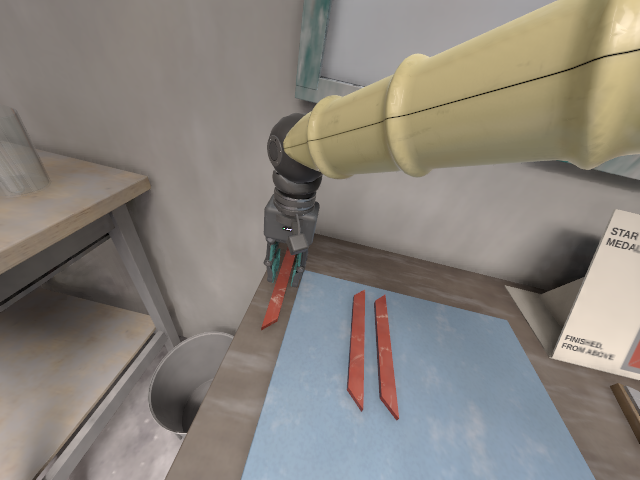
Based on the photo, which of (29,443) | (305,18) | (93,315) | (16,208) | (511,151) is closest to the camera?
(511,151)

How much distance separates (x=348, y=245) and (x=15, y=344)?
4.039 feet

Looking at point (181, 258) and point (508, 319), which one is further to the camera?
point (181, 258)

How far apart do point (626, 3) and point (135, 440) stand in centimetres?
139.1

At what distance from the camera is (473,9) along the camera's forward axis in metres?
0.339

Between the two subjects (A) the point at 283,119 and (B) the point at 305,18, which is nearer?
(A) the point at 283,119

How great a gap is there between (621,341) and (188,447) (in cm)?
75.7

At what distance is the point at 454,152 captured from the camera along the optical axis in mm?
143

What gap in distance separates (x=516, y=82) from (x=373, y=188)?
1.428 ft

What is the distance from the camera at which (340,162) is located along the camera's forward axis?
21.8 cm

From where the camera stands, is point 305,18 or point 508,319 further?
point 508,319

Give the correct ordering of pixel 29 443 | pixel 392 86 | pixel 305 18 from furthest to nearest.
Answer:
pixel 29 443 → pixel 305 18 → pixel 392 86

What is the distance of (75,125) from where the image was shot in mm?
560

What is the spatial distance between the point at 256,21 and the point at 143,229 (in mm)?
675

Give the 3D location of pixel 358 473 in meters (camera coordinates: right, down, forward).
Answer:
(0.046, 0.276, 0.271)

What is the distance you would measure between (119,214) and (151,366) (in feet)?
2.678

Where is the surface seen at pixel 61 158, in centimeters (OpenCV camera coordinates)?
(-67.9, -21.4, 60.0)

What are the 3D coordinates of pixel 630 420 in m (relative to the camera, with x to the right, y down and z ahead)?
(0.520, 0.303, 0.383)

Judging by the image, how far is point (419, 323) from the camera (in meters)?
0.452

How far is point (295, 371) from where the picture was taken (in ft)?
1.127

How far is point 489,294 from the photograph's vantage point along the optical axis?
0.570 meters

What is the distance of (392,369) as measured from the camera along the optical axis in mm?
362

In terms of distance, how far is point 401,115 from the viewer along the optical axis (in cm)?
15.0
